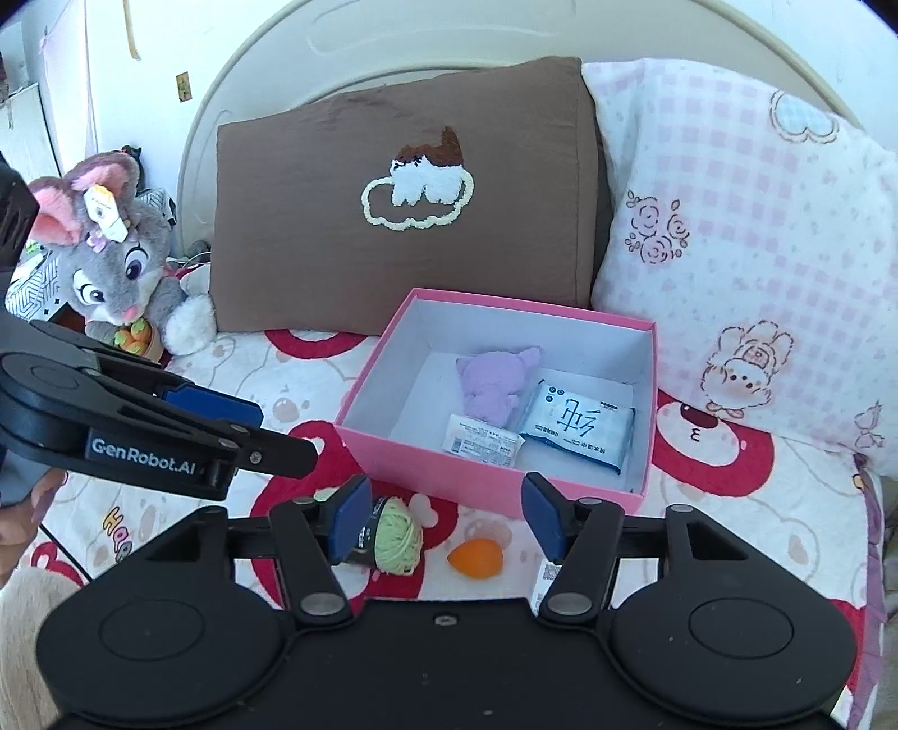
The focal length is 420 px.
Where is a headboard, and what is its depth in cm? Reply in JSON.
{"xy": [270, 73], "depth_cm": 52.7}
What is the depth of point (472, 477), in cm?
36.0
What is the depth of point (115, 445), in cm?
8.6
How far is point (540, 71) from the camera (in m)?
0.332
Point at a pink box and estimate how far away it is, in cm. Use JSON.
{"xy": [433, 478], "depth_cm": 39.3}
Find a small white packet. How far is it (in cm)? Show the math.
Position in the image: (483, 441)
Edge pixels: (446, 431), (517, 453)
Apparent size = sqrt((517 - 446)^2 + (453 - 431)^2) = 74 px
True size: about 8.1 cm
Distance from the camera = focal length * true size / apparent size = 420 * 8.1 / 74 = 46.0 cm
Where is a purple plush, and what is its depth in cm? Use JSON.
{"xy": [494, 385], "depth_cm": 47.3}
